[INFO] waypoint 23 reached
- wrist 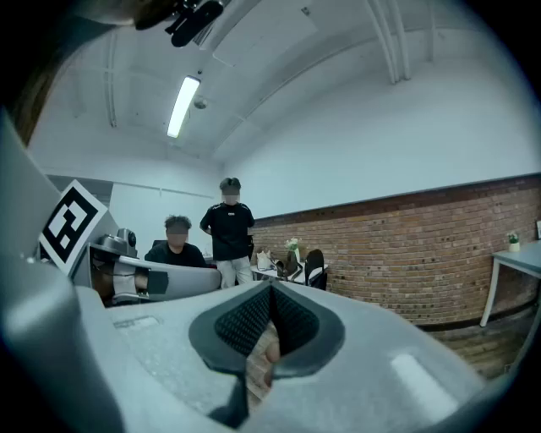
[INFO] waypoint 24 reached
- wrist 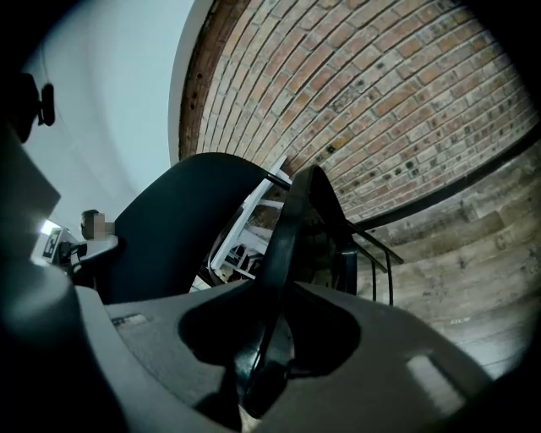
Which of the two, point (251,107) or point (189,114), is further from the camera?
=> point (189,114)
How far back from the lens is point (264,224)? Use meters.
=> 1.21
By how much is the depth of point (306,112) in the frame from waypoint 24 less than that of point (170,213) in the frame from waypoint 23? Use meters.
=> 1.72
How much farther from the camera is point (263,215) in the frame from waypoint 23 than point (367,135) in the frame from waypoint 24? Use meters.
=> 1.61
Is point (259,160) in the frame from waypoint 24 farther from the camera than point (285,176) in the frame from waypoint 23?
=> No.
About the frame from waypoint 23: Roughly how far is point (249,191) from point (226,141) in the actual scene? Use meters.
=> 1.25
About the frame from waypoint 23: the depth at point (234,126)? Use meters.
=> 2.07
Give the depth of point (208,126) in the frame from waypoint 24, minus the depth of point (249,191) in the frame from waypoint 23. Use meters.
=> -1.69
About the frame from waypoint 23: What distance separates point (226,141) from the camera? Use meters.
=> 2.41
